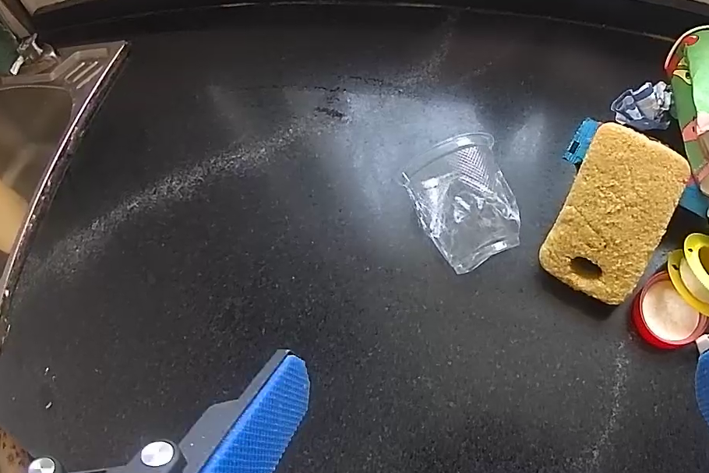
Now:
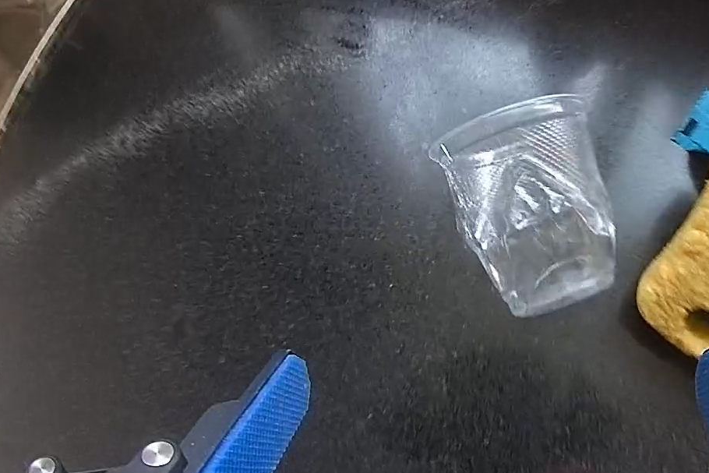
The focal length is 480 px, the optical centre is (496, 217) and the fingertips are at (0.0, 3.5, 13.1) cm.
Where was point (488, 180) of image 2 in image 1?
[437, 196]
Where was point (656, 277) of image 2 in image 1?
[548, 240]
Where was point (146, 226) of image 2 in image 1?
[198, 247]
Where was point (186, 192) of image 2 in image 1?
[230, 221]
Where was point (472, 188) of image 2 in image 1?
[427, 201]
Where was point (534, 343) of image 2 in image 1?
[475, 294]
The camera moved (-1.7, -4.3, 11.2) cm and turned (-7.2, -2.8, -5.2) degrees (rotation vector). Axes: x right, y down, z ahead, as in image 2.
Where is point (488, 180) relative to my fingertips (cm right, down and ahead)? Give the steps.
In image 1: (437, 196)
Lens distortion: small
Without the rotation = (437, 196) rotated by (7.2, 2.8, 5.2) degrees = (465, 131)
Parallax in y = 131 - 180 = -49 px
Pixels from centre = 131 - 217 = -86 px
Depth = (focal length · move down - pixels from centre · move ahead) / parallax = (480 · (-4.3) - (-86) · 11.2) / (-49) = (-2064 - (-963.2)) / (-49) = -1100.8 / (-49) = 22.5 cm
Right of the camera = (x - centre x) · depth / focal length = (488 - 496) · 22.5 / 480 = -0.4 cm
Down from the camera = (y - centre y) · depth / focal length = (180 - 217) · 22.5 / 480 = -1.7 cm
From the fingertips = (right, down, depth) - fingertips = (-0.4, -1.7, 22.5) - (0.0, 3.5, 13.1) = (-0.4, -5.2, 9.4) cm
If I closed now, would that point be between the fingertips? no
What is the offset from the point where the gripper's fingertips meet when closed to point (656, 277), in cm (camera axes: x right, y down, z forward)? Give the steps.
In image 1: (548, 240)
Lens distortion: small
Without the rotation = (548, 240) rotated by (7.2, 2.8, 5.2) degrees = (572, 185)
Parallax in y = 185 - 277 = -92 px
Pixels from centre = 185 - 217 = -32 px
Depth = (focal length · move down - pixels from centre · move ahead) / parallax = (480 · (-4.3) - (-32) · 11.2) / (-92) = (-2064 - (-358.4)) / (-92) = -1705.6 / (-92) = 18.5 cm
Right of the camera ≈ 6.4 cm
Down from the camera ≈ 2.4 cm
From the fingertips = (right, down, depth) - fingertips = (6.4, 2.4, 18.5) - (0.0, 3.5, 13.1) = (6.4, -1.1, 5.4) cm
If I closed now, would that point be between the fingertips? no
